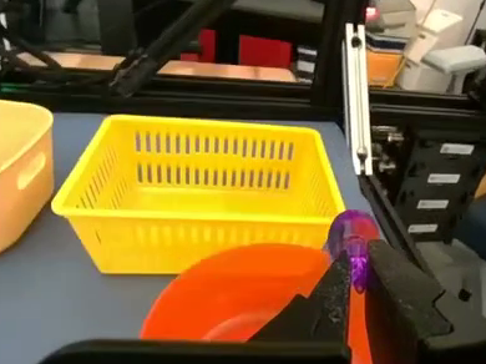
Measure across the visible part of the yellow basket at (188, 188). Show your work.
Physical size ≈ 15.1 cm
Edge pixels: (57, 195), (339, 195)
Size in pixels = 339 - 57 = 282 px
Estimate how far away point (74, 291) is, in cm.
22.4
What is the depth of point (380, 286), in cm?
7.7
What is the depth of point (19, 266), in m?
0.23
